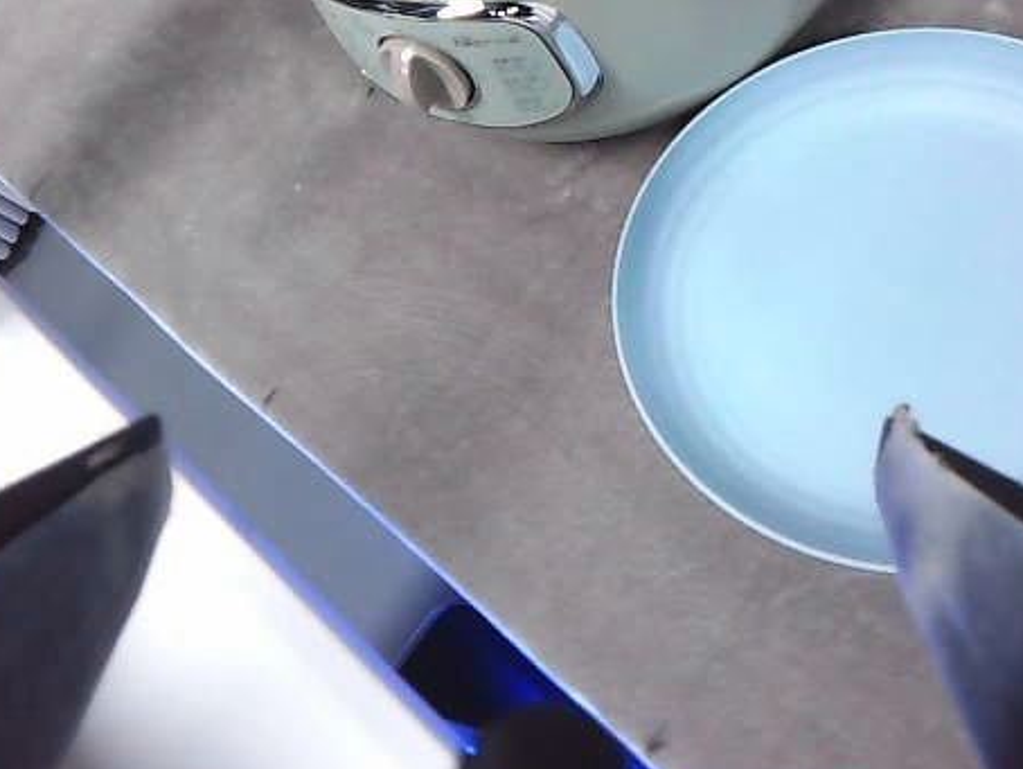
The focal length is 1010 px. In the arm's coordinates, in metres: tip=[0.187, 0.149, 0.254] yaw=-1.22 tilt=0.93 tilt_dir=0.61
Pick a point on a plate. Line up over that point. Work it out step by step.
Plate: at (927, 285)
Going straight down, the gripper lands at: (761, 676)
Offset right in the picture ≈ 0.074 m
Offset up in the picture ≈ 0.126 m
Picture right, in the arm's axes = (cos(yaw), sin(yaw)) = (cos(-1.22), sin(-1.22)) = (0.344, -0.939)
Picture up, in the arm's axes = (-sin(yaw), cos(yaw)) = (0.939, 0.344)
Move = offset right × picture right + offset up × picture up = 0.074 × (0.344, -0.939) + 0.126 × (0.939, 0.344) = (0.144, -0.026) m
Goal = tip + move = (0.187, 0.149) + (0.144, -0.026) = (0.331, 0.123) m
Length of the move = √(0.144² + (-0.026)²) = 0.146 m
Lined up already (within 0.02 m)? 0.146 ≥ 0.02, so no
